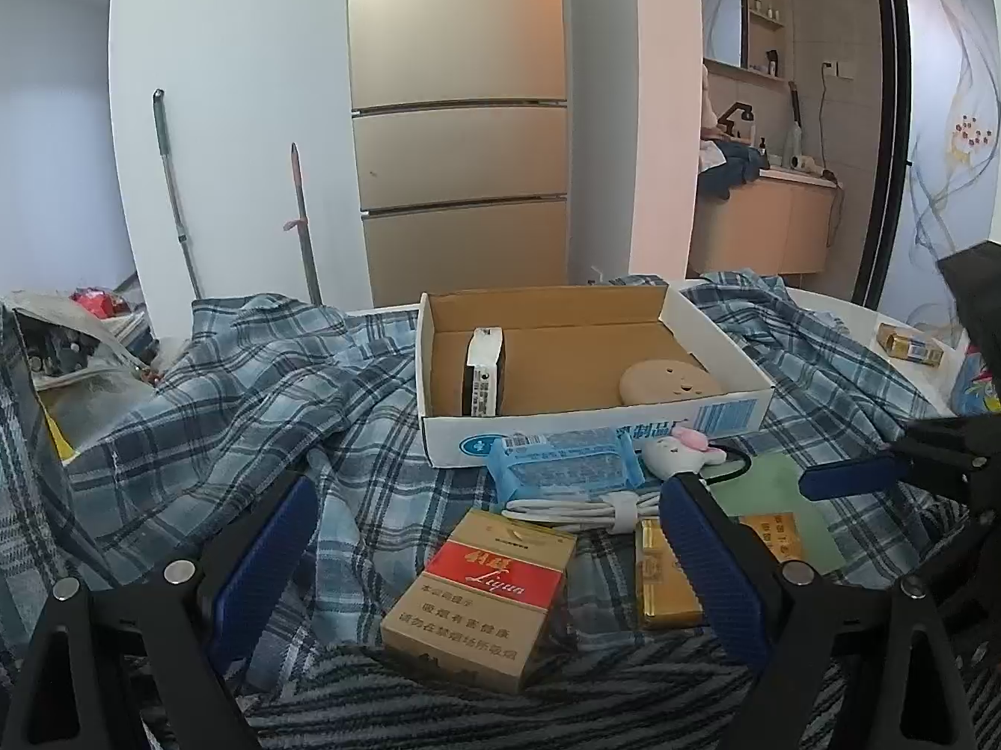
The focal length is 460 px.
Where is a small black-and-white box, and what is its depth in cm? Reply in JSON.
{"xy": [484, 371], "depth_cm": 25.6}
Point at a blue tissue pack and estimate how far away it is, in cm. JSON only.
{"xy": [565, 468], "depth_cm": 23.8}
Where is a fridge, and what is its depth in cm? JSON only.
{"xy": [460, 68], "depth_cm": 91.9}
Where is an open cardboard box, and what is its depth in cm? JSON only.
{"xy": [714, 333], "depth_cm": 35.0}
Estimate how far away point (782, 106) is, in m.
1.63
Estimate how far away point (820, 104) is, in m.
1.48
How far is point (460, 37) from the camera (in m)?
0.88
